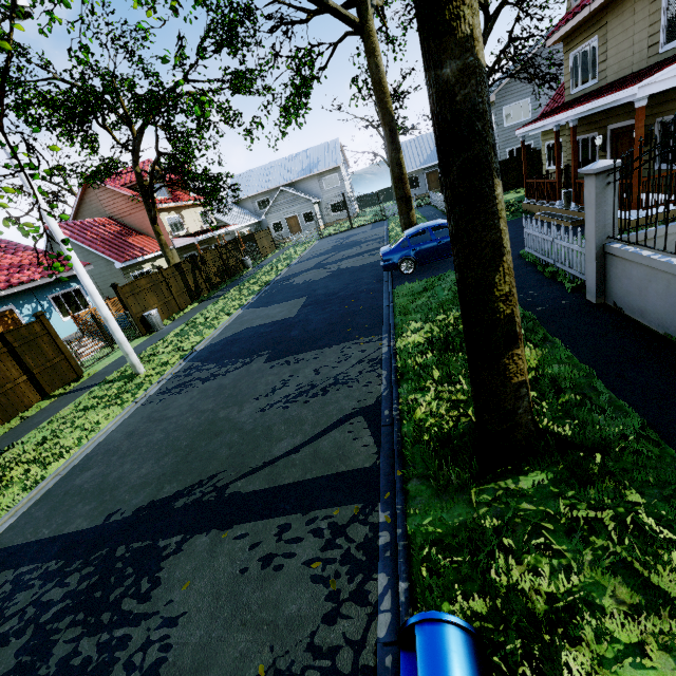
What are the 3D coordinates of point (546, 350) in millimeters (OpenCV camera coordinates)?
(3329, 194, 5395)

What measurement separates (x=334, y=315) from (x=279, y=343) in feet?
6.81

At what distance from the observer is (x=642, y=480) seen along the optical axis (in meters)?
3.29

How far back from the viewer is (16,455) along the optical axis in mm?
7953

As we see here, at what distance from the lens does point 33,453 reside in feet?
26.0

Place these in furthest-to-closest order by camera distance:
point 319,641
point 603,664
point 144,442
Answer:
point 144,442 > point 319,641 > point 603,664

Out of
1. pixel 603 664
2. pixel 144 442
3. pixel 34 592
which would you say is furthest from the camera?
pixel 144 442

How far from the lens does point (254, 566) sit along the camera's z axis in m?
3.78

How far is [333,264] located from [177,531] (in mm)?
16221

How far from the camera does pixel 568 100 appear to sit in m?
13.7

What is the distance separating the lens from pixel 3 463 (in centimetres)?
792

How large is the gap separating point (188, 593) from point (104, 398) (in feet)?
26.8

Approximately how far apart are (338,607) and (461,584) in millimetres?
1148

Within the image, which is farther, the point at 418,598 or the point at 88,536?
the point at 88,536

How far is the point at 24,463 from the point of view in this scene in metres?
7.54

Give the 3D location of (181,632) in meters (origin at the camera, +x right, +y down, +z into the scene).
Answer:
(-1.56, 2.93, 3.36)

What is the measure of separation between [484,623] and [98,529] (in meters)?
5.32

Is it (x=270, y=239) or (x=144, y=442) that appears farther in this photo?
(x=270, y=239)

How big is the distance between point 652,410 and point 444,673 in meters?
4.14

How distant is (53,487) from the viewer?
258 inches

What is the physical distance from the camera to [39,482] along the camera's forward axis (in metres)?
6.74

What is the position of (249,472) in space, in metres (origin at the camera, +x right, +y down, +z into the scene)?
(-1.36, 2.08, 5.22)

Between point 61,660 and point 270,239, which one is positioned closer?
point 61,660
